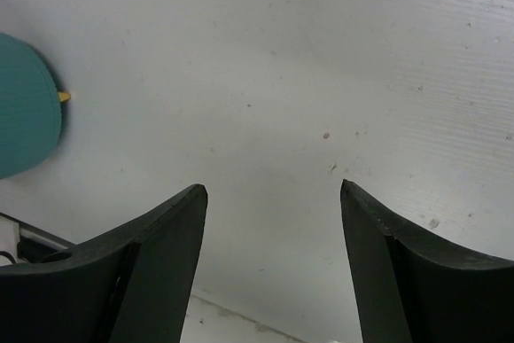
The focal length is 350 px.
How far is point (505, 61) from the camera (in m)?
0.233
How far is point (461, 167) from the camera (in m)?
0.257
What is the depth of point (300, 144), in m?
0.292
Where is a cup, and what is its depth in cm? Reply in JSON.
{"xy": [22, 107], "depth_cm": 30.6}
